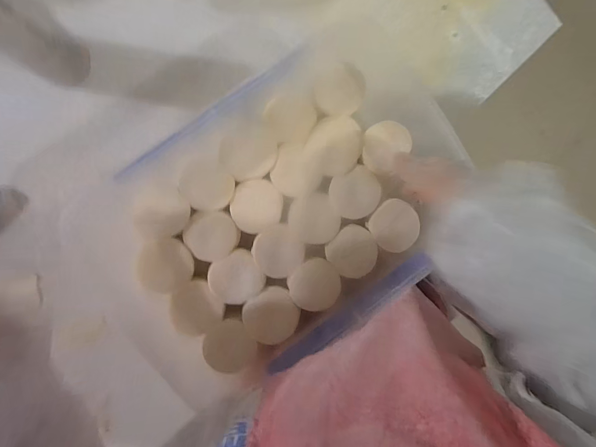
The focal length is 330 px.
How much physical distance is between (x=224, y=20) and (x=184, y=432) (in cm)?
51.5

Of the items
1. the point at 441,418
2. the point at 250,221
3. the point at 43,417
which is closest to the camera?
the point at 441,418

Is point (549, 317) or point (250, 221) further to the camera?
point (250, 221)

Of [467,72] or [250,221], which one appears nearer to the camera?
[250,221]

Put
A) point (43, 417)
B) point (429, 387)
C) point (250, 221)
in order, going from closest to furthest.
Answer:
point (429, 387) < point (43, 417) < point (250, 221)

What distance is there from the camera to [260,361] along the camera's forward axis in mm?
428

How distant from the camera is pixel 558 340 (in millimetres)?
241

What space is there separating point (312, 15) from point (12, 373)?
0.541 meters

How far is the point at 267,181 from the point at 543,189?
0.289m

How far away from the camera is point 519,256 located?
266 mm

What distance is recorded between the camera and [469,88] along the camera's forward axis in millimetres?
522

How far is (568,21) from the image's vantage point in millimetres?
1608

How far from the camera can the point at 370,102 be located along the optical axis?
49.7 cm

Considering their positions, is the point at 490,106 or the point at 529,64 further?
the point at 490,106

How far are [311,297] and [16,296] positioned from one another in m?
0.406

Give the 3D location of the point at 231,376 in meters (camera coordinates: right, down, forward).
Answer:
(-0.084, 0.194, 0.423)

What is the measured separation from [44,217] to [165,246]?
0.215 m

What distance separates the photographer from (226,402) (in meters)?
0.292

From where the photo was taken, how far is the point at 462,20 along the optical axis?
52.3 centimetres

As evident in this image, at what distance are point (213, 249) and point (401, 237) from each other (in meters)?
0.246

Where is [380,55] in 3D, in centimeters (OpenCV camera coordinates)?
(12.6, -25.6, 51.0)

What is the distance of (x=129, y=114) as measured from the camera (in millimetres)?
488

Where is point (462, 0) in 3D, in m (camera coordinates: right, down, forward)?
(0.256, -0.347, 0.521)
